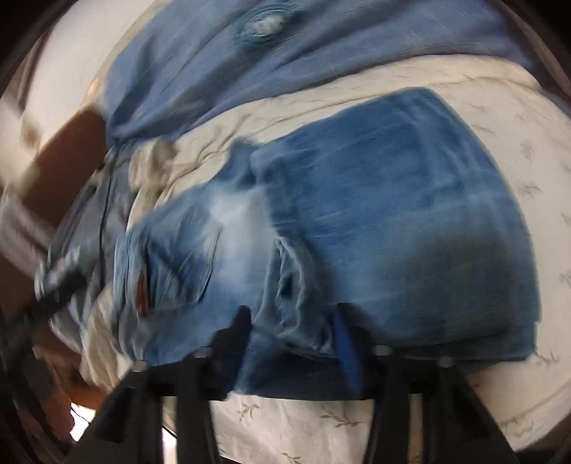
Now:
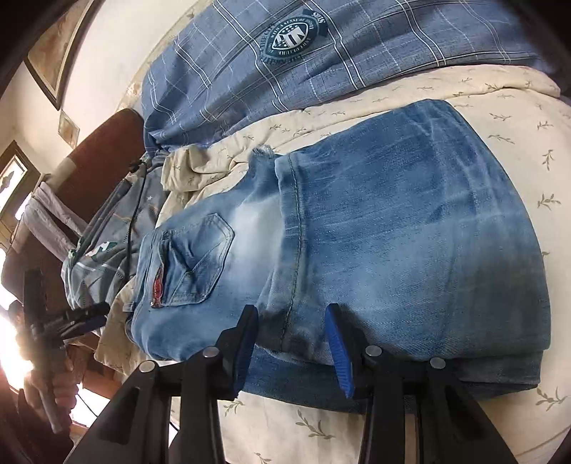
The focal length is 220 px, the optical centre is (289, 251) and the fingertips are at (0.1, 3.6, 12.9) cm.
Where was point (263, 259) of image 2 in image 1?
[255, 255]
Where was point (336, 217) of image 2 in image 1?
[325, 209]
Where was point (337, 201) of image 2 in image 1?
[324, 192]
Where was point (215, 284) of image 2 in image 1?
[206, 284]
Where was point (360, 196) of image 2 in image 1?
[347, 185]
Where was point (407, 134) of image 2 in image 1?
[391, 121]
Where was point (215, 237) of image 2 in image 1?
[199, 235]
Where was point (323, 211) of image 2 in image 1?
[311, 204]
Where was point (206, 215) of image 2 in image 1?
[185, 212]
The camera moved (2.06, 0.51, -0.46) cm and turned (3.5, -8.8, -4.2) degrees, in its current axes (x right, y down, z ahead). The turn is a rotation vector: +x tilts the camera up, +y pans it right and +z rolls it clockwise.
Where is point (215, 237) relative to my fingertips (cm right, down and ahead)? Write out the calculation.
In image 1: (199, 235)
Lens distortion: too large to triangulate
Depth by eye ~ 21.4 cm
Right of the camera ~ -7.5 cm
Down from the camera ~ -1.4 cm
Offset = (right, down, depth) - fingertips = (-7.5, -1.4, 21.4) - (0.1, 3.6, 12.9) = (-7.6, -5.0, 8.5) cm
Between the fingers? no
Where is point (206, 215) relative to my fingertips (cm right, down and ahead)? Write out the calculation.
In image 1: (185, 212)
Lens distortion: too large to triangulate
Depth by eye ~ 24.4 cm
Right of the camera ~ -9.8 cm
Down from the camera ~ -4.2 cm
Offset = (right, down, depth) - fingertips = (-9.8, -4.2, 24.4) - (0.1, 3.6, 12.9) = (-9.9, -7.8, 11.5) cm
Between the fingers? no
